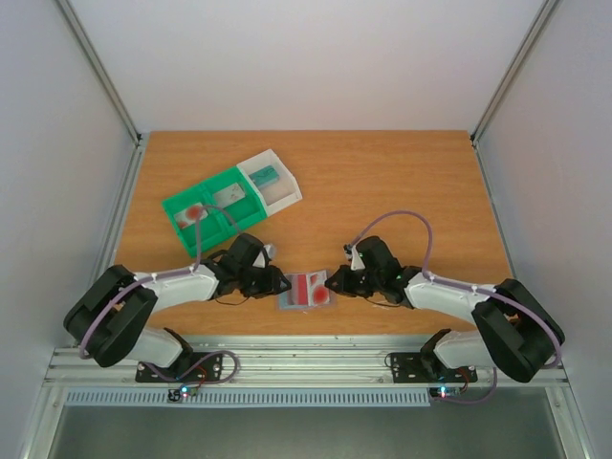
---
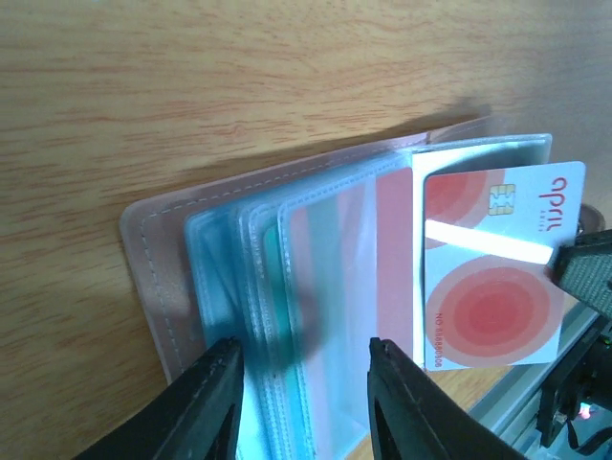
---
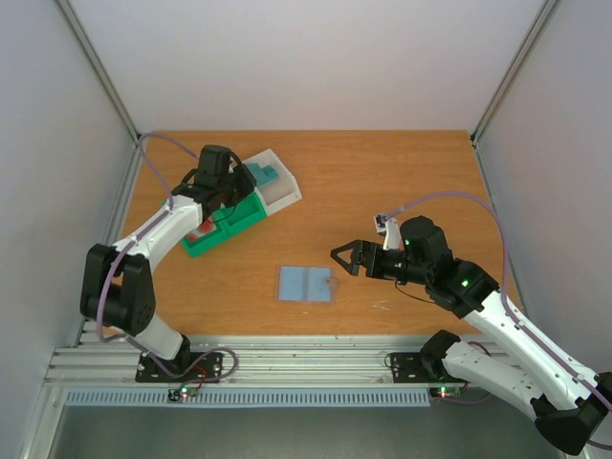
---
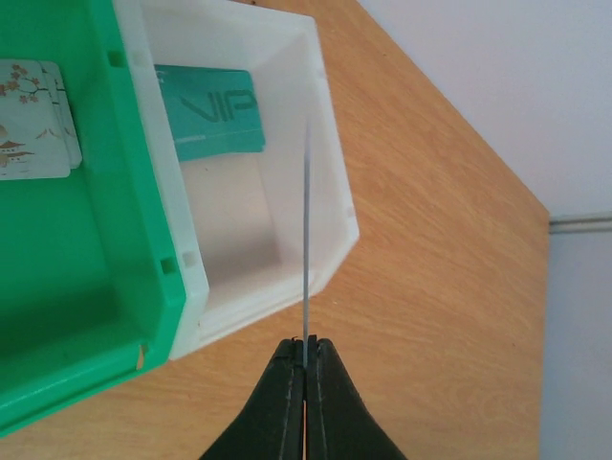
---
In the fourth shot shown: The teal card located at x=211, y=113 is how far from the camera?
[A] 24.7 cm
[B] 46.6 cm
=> A
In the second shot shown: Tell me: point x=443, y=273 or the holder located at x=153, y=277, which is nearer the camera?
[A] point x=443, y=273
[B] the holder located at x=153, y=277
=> B
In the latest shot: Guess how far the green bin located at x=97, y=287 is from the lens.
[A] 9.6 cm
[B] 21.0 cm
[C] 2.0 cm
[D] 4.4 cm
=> B
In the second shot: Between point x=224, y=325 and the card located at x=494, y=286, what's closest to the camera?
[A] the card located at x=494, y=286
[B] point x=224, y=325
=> B
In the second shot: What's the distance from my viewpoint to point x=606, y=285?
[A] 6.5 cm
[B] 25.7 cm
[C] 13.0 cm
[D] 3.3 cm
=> C
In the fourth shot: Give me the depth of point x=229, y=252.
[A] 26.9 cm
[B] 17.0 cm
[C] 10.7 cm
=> A
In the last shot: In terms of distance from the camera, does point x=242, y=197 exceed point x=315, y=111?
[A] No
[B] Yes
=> B
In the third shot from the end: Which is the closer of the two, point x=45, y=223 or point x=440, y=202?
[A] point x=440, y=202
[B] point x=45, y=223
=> B
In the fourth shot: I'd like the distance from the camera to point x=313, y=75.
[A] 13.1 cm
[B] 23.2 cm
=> B
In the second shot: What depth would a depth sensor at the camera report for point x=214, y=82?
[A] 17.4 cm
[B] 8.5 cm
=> B
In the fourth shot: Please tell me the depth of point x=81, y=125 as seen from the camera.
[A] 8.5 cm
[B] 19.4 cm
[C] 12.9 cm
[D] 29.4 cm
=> B
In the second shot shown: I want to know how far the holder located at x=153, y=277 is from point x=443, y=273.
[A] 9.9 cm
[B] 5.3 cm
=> A
